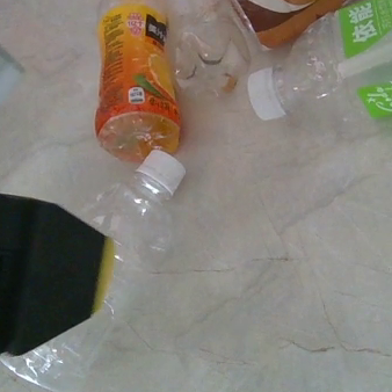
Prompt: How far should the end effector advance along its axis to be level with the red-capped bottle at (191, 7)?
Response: 29.0 centimeters

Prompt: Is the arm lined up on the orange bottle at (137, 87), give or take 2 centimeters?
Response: No

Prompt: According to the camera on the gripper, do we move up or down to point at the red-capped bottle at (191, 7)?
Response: Up

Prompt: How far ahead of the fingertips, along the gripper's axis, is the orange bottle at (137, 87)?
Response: 24.8 centimeters

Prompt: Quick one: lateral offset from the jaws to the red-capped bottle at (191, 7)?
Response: Left 1.7 centimeters

